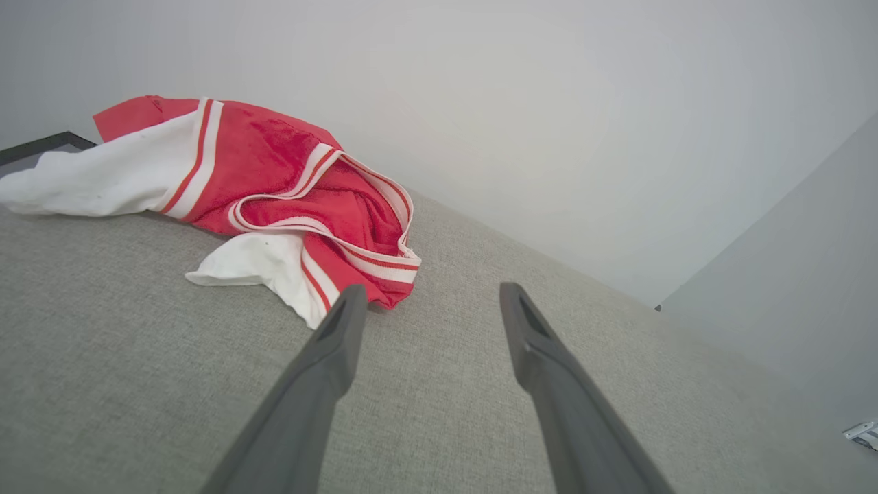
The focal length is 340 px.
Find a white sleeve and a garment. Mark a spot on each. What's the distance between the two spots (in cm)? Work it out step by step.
White sleeve: pixel (114, 179), depth ≈ 21.1 cm
Garment: pixel (221, 163), depth ≈ 22.9 cm
Gap in the image plane ≈ 6.4 cm
Depth gap = 22.9 - 21.1 = 1.8 cm
Straight-line distance = √(gap in the image plane² + depth gap²) = √(6.4² + 1.8²) = 6.6 cm
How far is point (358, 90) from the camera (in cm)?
57.9
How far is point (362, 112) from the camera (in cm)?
59.8
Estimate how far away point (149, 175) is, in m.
0.219
